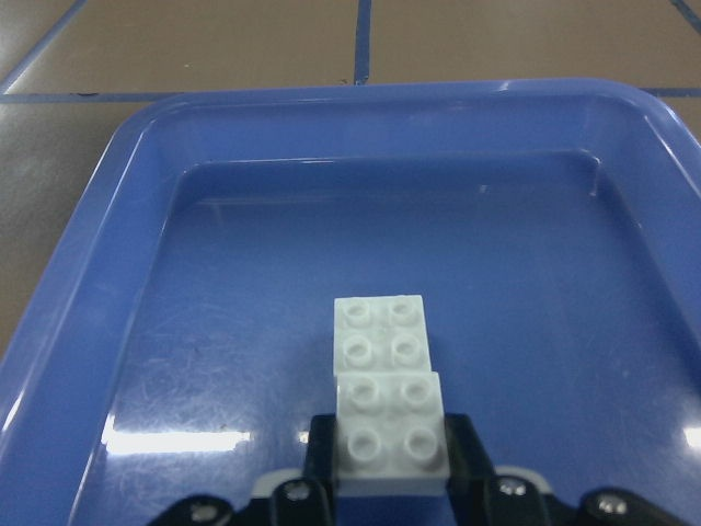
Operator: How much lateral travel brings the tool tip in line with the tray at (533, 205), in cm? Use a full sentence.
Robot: The side-to-side move that centers the gripper on the tray at (533, 205) is 7.4 cm right.
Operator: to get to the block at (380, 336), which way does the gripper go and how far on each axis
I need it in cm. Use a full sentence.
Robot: Relative to the gripper's fingertips, the block at (380, 336) is positioned 0.2 cm left, 3.1 cm up and 1.8 cm forward.
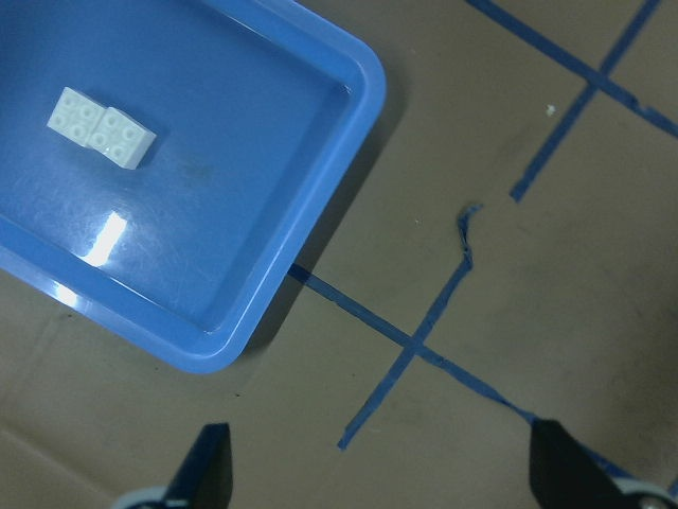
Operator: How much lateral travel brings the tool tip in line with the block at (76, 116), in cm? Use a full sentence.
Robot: The side-to-side move that centers the gripper on the block at (76, 116) is 20.2 cm left.
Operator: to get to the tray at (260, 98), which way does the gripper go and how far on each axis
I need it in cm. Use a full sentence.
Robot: Relative to the gripper's fingertips, the tray at (260, 98) is positioned 7.3 cm left, 15.0 cm up and 22.3 cm forward.
